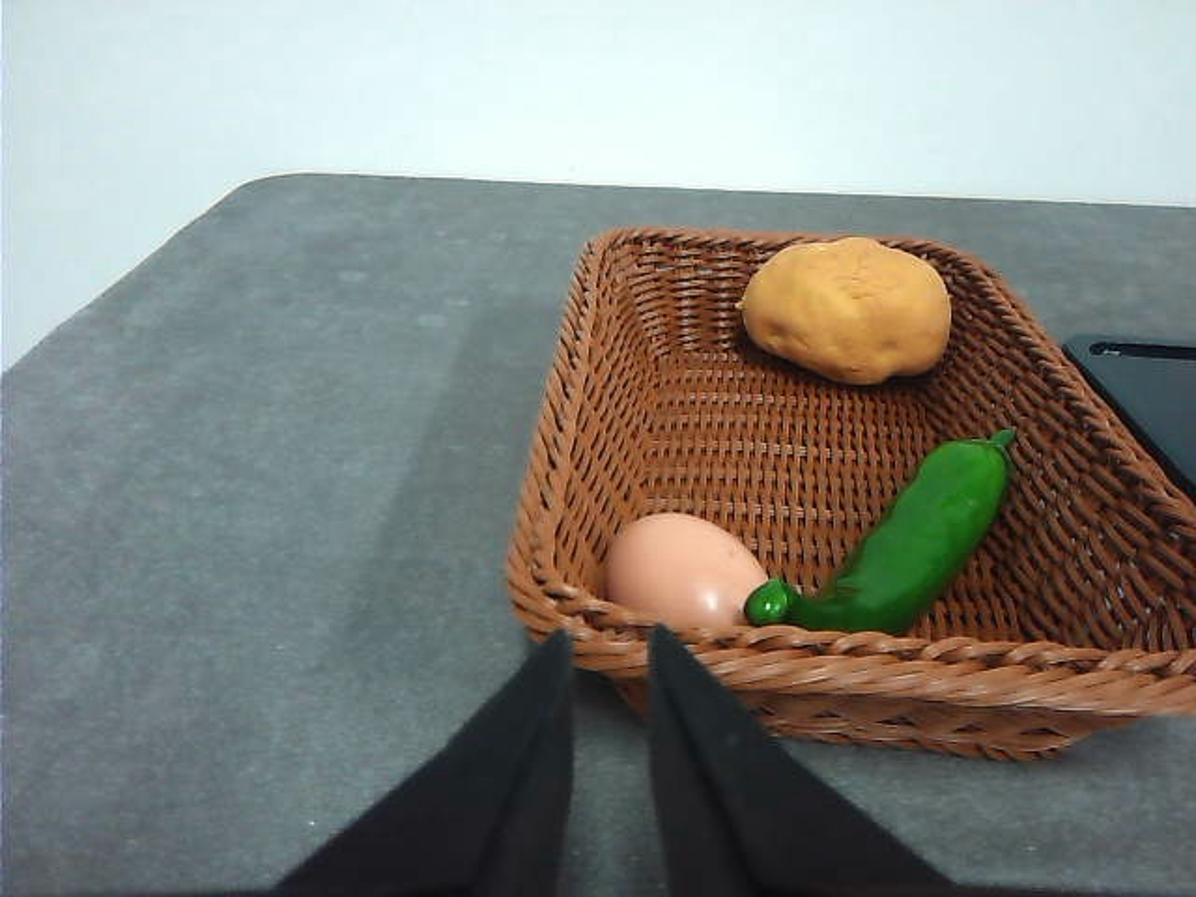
In reality, the orange-yellow rounded fruit is nine centimetres wide.
Of the wicker basket and the green pepper, the lower depth value goes to the green pepper.
In this image, the depth of the orange-yellow rounded fruit is roughly thirty-seven centimetres.
